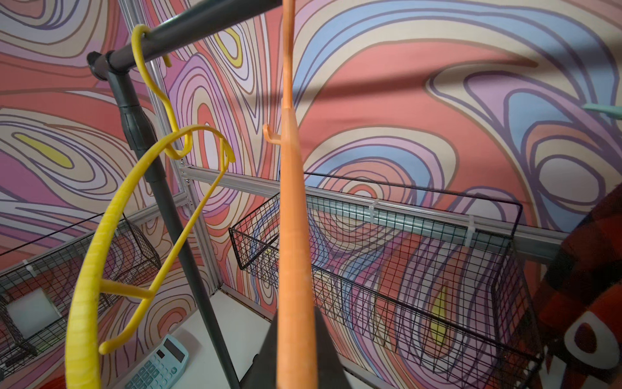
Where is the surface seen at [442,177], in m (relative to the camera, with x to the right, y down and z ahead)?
(0.220, -0.024, 0.336)

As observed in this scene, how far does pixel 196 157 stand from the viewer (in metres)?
0.675

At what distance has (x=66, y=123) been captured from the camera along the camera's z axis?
1.625ft

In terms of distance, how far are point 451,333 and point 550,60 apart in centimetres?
32.8

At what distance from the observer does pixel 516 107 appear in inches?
10.48

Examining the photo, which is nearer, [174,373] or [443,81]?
[174,373]

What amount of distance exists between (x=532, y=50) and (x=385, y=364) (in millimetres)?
629

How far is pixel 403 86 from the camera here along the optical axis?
323 mm

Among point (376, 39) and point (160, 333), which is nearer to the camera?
point (376, 39)

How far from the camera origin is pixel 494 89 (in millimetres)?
271

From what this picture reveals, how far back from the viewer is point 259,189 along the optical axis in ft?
1.730

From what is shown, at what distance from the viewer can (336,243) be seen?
507 millimetres

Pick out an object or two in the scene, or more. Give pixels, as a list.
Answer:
- orange hanger (292, 236)

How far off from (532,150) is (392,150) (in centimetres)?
16.6

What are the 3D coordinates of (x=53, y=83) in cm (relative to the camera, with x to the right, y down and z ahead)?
(-53.5, -22.5, 47.0)

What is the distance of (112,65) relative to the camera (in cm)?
25.1

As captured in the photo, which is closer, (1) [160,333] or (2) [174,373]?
(2) [174,373]

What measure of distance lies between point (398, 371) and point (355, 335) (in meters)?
0.118
